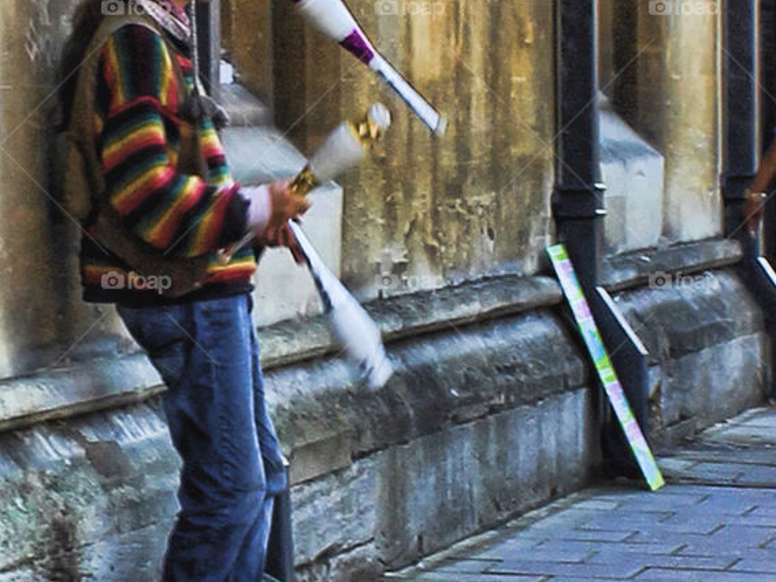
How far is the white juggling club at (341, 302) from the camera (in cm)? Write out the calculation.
Opposite edges: (290, 223), (385, 382)
Actual size ≈ 42.6 cm
Apparent size = √((385 − 290)² + (382 − 223)²) = 185 px
Focal length ≈ 2910 px
Depth = focal length × actual size ÷ apparent size = 2910 × 42.6 ÷ 185 = 670.1 cm
